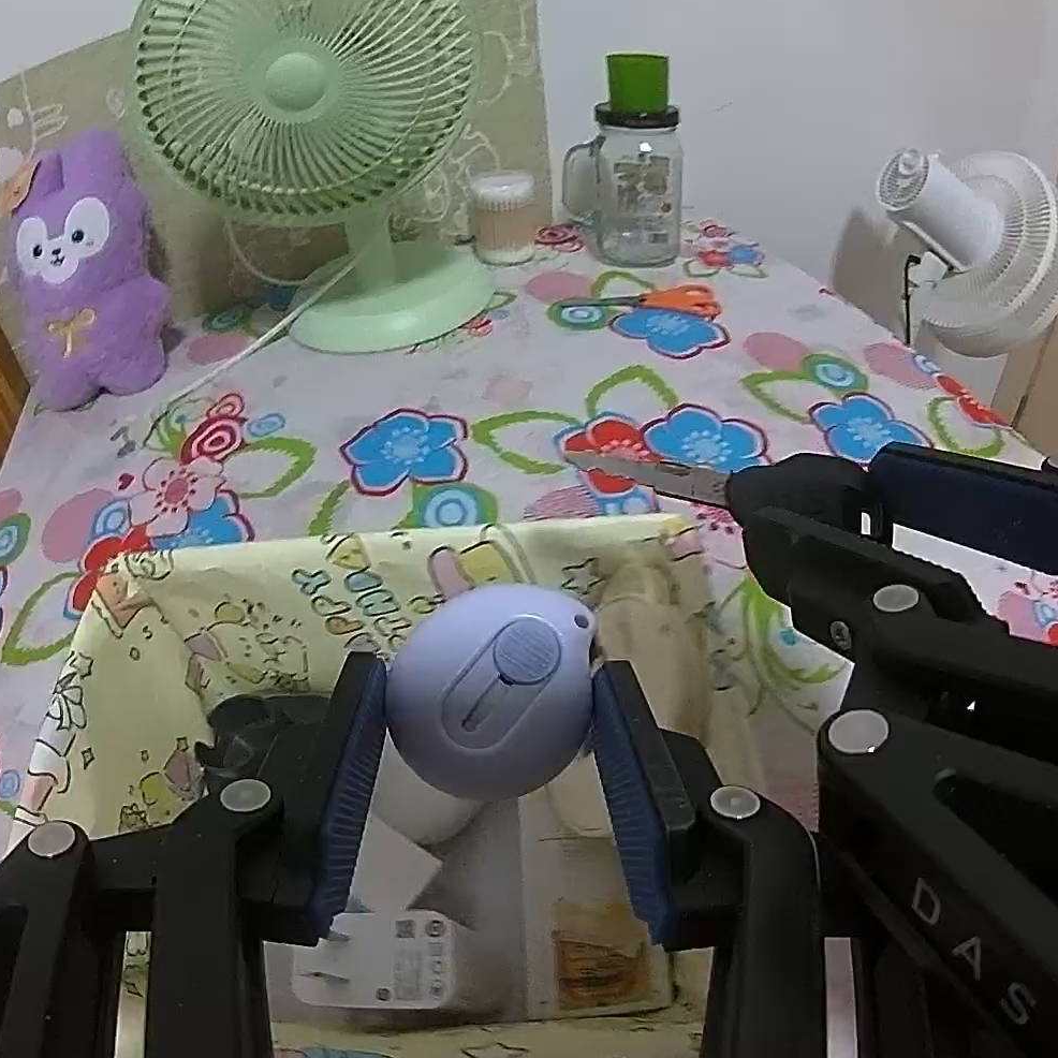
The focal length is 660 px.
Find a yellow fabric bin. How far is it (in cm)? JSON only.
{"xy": [176, 613], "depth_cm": 21.1}
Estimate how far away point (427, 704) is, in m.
0.12
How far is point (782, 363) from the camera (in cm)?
41.9
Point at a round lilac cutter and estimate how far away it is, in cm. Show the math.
Location: (493, 693)
Edge pixels: (484, 803), (495, 583)
Apparent span = √((495 − 484)² + (803 − 583)²) = 220 px
True span ≈ 4.2 cm
Depth = focal length × true span / apparent span = 660 × 4.2 / 220 = 12.6 cm
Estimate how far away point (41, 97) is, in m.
0.39
